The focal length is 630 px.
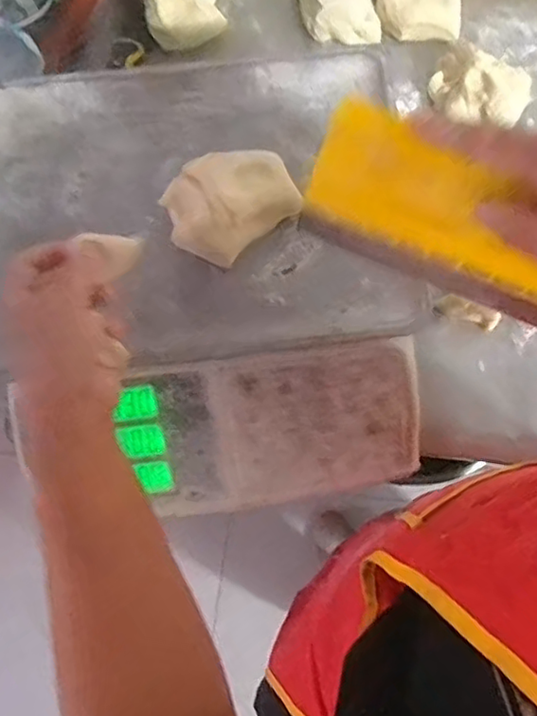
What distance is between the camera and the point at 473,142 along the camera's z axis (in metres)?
0.288

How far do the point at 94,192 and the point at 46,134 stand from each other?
60 millimetres

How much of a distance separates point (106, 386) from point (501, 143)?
0.256 m

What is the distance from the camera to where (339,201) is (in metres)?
0.388

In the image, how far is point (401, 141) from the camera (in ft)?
1.040

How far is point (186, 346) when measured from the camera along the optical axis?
18.26 inches

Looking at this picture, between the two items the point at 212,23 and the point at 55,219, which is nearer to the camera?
the point at 55,219

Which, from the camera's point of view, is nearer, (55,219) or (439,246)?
(439,246)

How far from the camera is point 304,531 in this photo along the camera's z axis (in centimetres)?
120.5

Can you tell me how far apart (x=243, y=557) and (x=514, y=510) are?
98.2 cm

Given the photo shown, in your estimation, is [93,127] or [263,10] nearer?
[93,127]

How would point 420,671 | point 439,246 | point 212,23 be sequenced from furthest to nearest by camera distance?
point 212,23 > point 439,246 > point 420,671

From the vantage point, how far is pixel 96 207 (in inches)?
19.97

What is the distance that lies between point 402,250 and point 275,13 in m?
0.398

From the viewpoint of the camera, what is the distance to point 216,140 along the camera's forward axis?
1.683ft

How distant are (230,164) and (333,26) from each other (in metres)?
0.254

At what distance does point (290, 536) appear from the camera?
1.214 meters

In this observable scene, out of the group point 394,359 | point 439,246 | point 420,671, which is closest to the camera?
point 420,671

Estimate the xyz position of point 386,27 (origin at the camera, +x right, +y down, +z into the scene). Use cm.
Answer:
(11.9, -32.5, 63.1)

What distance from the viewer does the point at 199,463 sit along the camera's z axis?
1.678ft

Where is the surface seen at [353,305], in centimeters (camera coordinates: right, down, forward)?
(6.5, -3.9, 47.2)

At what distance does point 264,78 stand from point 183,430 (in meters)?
0.287

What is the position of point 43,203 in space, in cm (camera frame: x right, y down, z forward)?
(-17.1, -11.8, 50.4)
